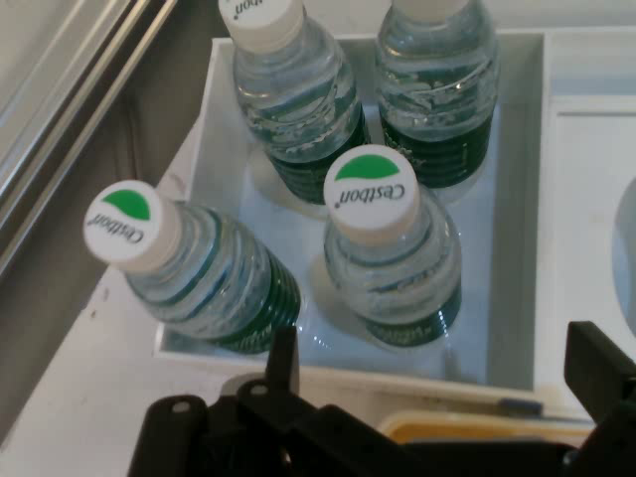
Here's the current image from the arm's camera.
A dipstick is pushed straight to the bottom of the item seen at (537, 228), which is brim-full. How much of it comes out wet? About 7.7 cm.
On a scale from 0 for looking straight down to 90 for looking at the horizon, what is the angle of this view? About 23°.
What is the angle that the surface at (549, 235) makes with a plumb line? About 75°.
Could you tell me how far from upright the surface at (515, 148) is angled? About 83°.
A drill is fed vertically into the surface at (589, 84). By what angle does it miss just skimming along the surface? About 24°.
